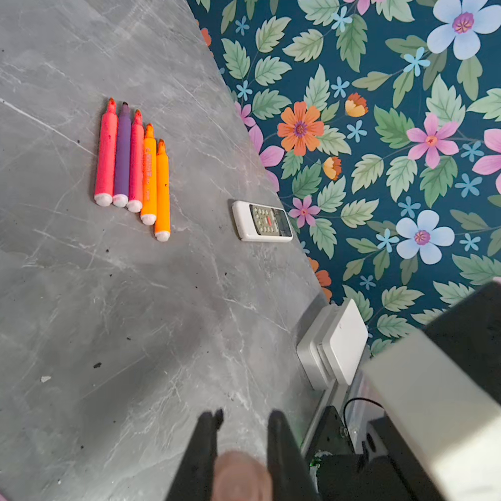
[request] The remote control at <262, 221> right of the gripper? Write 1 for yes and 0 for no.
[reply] 1
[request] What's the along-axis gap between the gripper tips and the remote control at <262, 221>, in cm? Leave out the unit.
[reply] 39
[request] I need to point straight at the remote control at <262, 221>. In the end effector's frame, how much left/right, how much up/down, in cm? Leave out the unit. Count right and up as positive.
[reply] 2, -11
